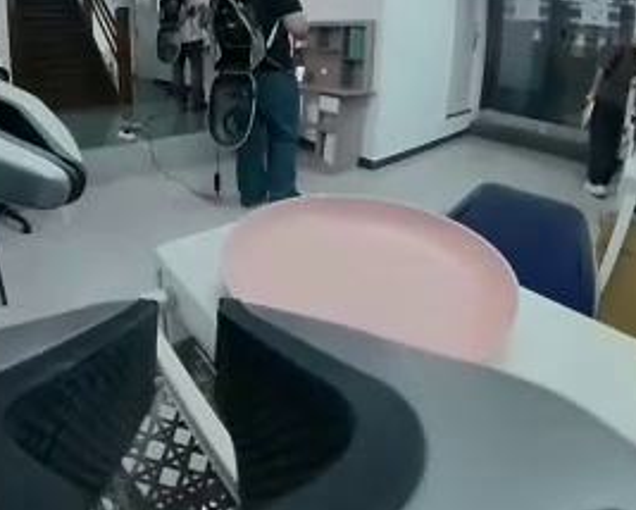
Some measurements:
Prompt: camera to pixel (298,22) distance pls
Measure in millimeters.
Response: That's 1773 mm.

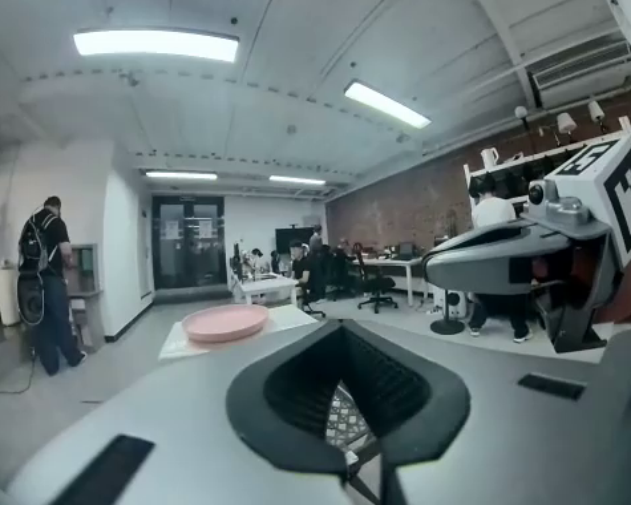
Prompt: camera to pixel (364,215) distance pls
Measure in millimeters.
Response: That's 4876 mm.

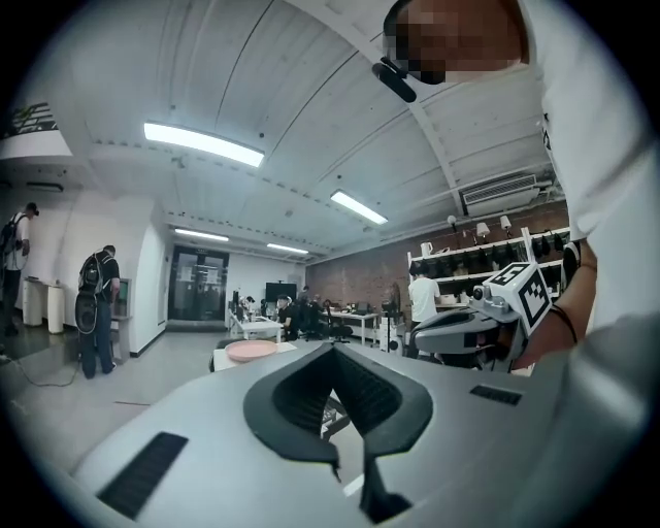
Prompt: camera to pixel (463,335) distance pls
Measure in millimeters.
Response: That's 143 mm.

